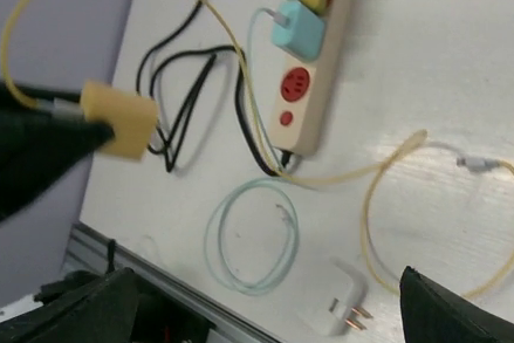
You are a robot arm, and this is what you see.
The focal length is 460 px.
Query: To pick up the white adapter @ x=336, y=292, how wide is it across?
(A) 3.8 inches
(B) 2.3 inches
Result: (B)
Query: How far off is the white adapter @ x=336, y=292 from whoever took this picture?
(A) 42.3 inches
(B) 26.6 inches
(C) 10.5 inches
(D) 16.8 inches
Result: (D)
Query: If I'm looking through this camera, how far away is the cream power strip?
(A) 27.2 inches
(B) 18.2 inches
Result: (B)
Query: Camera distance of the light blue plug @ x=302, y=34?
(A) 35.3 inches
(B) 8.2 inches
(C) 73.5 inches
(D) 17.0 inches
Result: (D)
